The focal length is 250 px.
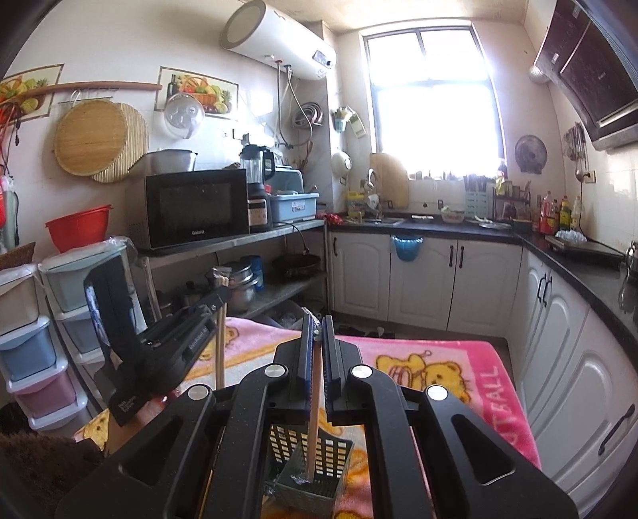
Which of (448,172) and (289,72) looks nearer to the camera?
(289,72)

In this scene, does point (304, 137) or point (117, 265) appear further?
point (304, 137)

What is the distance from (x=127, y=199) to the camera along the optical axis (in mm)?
801

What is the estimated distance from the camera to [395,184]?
71.53 inches

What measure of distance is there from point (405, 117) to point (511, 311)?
1715 mm

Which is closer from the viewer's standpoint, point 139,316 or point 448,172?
point 139,316

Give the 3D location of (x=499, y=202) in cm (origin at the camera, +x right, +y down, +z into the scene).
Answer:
(131.6, -43.5, 135.9)

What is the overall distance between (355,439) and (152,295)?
2.430 feet

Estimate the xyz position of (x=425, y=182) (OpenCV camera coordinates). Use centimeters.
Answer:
(86.5, -63.6, 173.7)

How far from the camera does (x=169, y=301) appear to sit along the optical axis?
3.229 feet

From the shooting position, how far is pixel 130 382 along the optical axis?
11.4 centimetres

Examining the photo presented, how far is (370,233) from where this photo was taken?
1.487m

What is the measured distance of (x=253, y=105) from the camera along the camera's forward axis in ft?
4.583

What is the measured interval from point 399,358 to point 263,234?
82.6 cm

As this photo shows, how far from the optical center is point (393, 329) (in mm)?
1561

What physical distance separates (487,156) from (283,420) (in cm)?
213.7

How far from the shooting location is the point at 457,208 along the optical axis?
1613 mm
